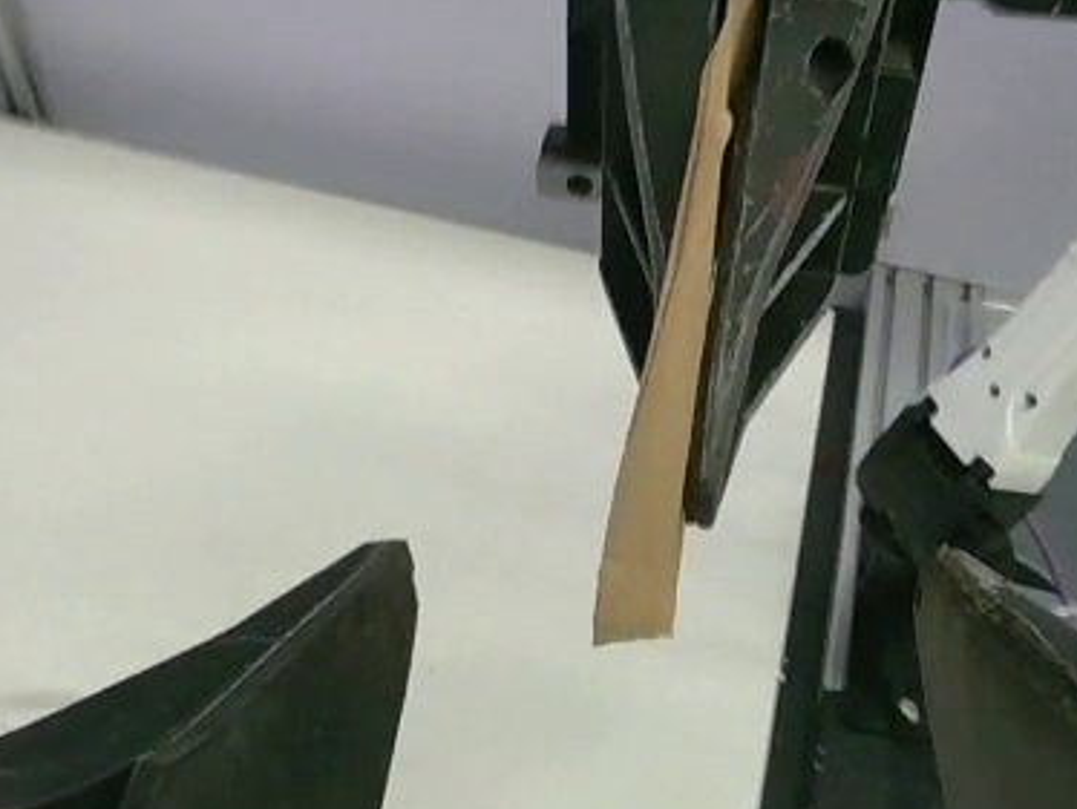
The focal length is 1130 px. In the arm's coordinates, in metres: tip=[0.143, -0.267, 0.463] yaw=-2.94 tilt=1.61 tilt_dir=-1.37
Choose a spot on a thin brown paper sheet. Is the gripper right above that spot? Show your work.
Thin brown paper sheet: at (652, 444)
Spot straight below the gripper: below the picture
Gap right in the picture: about -0.002 m
Gap up in the picture: about 0.022 m
Picture right, in the arm's axes = (cos(yaw), sin(yaw)) = (cos(-2.94), sin(-2.94)) = (-0.980, -0.200)
Picture up, in the arm's axes = (-sin(yaw), cos(yaw)) = (0.200, -0.980)
Move = gap right * picture right + gap up * picture up = -0.002 * (-0.980, -0.200) + 0.022 * (0.200, -0.980) = (0.006, -0.021) m
Goal = tip + move = (0.143, -0.267) + (0.006, -0.021) = (0.149, -0.288) m
Length of the move = sqrt(0.006^2 + (-0.021)^2) = 0.022 m
Lined up (within 0.02 m)? 0.022 >= 0.02, so no
